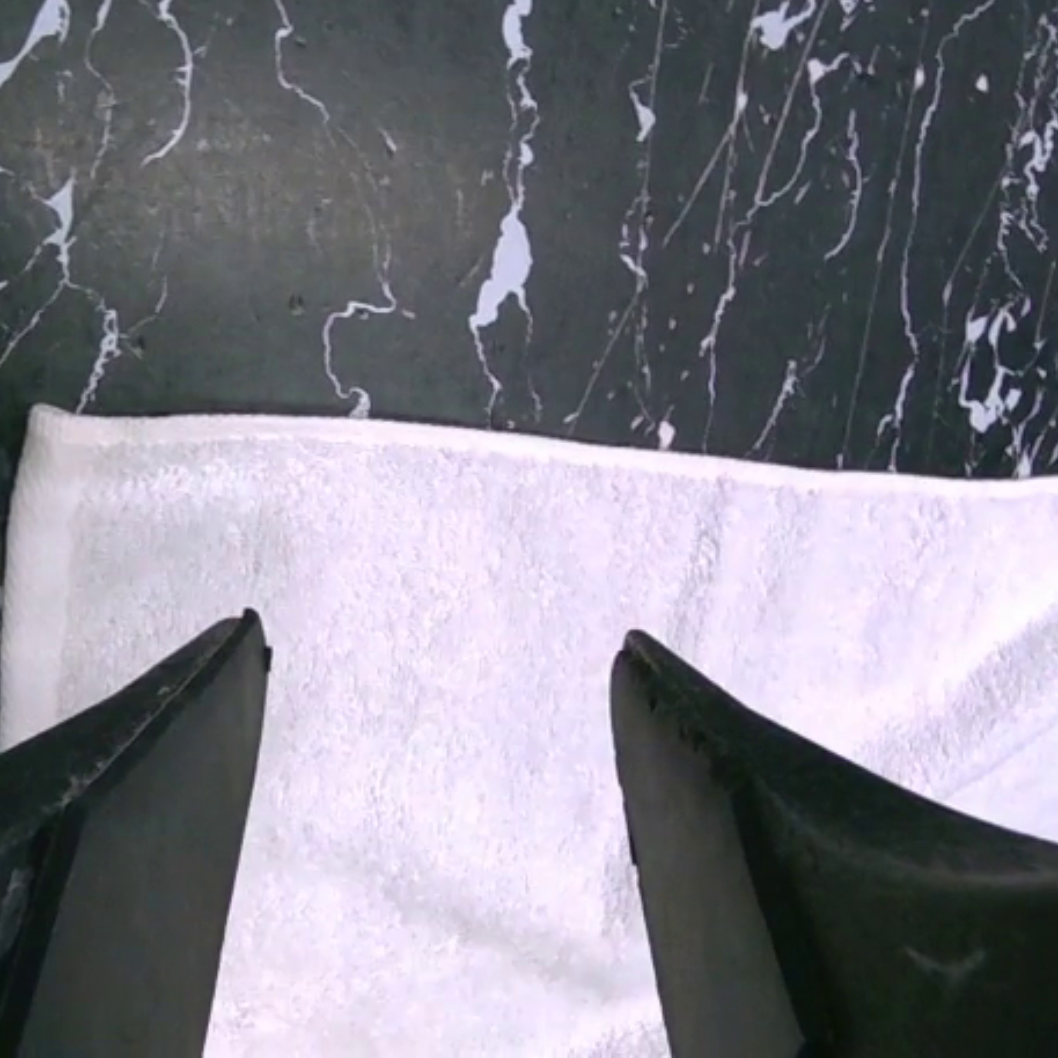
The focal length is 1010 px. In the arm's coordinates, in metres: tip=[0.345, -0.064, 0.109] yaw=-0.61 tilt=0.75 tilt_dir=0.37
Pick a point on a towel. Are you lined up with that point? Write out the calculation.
Towel: pixel (1038, 640)
Spot straight below the gripper: (253, 498)
Offset right in the image ~ 0.298 m
Offset up in the image ~ -0.089 m
Image right, in the arm's axes = (cos(yaw), sin(yaw)) = (cos(-0.61), sin(-0.61)) = (0.820, -0.573)
Image up, in the arm's axes = (-sin(yaw), cos(yaw)) = (0.573, 0.820)
Move = offset right * image right + offset up * image up = 0.298 * (0.820, -0.573) + (-0.089) * (0.573, 0.820) = (0.193, -0.244) m
Target = tip + move = (0.345, -0.064) + (0.193, -0.244) = (0.538, -0.308) m
Length of the move = sqrt(0.193**2 + (-0.244)**2) = 0.311 m
Lined up (within 0.02 m)? 0.311 >= 0.02, so no
